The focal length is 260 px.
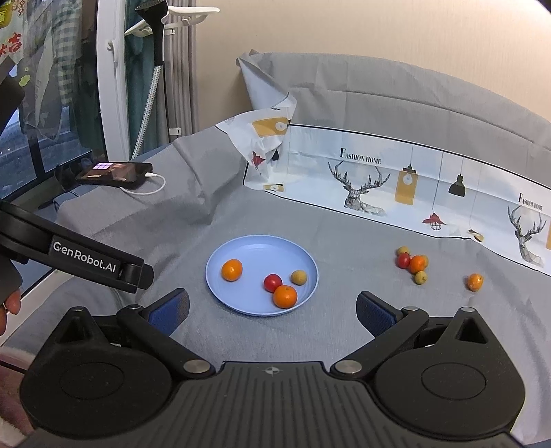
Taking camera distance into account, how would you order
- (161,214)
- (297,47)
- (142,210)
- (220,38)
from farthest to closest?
(220,38)
(297,47)
(161,214)
(142,210)

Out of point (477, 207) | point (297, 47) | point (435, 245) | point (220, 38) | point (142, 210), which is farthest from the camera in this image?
point (220, 38)

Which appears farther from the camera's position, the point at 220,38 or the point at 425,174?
the point at 220,38

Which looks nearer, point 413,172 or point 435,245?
point 435,245

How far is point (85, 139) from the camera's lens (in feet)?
5.529

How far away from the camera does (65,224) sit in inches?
12.15

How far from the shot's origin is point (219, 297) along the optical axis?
0.385 meters

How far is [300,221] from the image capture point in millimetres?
620

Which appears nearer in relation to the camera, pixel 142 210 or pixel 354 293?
pixel 142 210

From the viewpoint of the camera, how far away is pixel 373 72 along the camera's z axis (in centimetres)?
60.7

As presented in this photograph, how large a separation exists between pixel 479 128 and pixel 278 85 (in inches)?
24.90

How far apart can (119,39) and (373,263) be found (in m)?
1.241

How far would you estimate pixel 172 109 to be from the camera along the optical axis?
2.916ft

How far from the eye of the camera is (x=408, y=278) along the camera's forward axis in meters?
0.463

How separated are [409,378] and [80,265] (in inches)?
6.27

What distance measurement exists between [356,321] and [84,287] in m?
0.433

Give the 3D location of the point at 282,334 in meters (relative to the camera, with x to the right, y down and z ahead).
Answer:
(0.014, 0.151, 0.363)

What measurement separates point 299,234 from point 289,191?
7.83 inches

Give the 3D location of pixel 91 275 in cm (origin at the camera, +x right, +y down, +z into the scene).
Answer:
(-10.5, 2.5, 12.1)

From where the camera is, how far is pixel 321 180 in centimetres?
77.4

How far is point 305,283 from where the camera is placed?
439 mm

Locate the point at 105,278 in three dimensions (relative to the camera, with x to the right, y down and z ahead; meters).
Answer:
(-0.099, 0.028, 0.127)

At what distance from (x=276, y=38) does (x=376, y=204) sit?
719 millimetres
